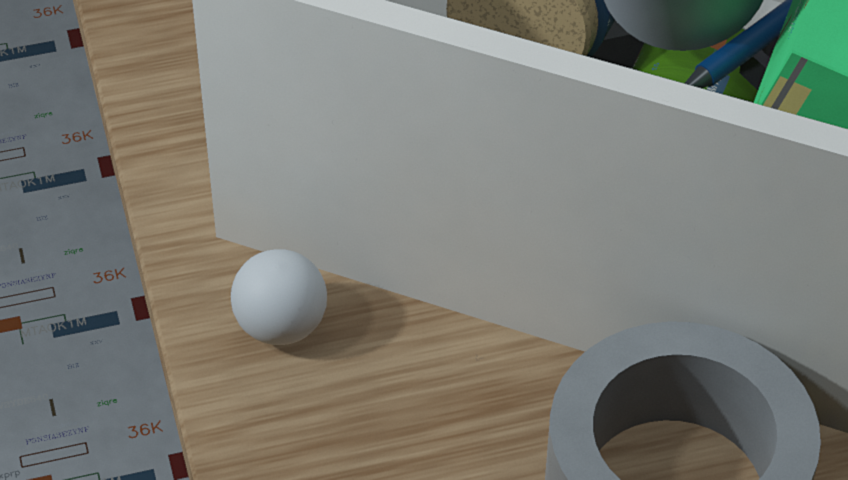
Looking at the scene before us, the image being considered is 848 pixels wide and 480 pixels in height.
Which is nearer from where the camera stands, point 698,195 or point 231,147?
point 698,195

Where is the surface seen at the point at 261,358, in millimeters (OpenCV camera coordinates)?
(-73, 53, 1027)

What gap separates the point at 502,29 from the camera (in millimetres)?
1051

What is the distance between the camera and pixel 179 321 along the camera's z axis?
3.413 ft

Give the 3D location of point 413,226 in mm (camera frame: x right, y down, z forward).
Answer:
(-5, -6, 1011)

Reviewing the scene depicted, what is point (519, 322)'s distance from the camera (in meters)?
1.033

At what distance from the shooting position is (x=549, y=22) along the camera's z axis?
104.0 centimetres

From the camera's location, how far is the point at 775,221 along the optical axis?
0.920 m

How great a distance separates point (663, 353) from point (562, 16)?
16.8 centimetres

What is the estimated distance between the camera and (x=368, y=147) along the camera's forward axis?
38.68 inches

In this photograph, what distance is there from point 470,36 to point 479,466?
0.634 feet

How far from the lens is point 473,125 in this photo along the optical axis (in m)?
0.946

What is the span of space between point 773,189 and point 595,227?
8.9 cm

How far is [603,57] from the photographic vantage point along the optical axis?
112.7 centimetres

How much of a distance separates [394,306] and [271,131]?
0.345 feet

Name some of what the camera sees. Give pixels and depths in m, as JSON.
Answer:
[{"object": "ball", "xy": [278, 297], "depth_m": 1.001}]

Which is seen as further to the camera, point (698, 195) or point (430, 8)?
point (430, 8)

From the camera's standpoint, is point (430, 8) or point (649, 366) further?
point (430, 8)
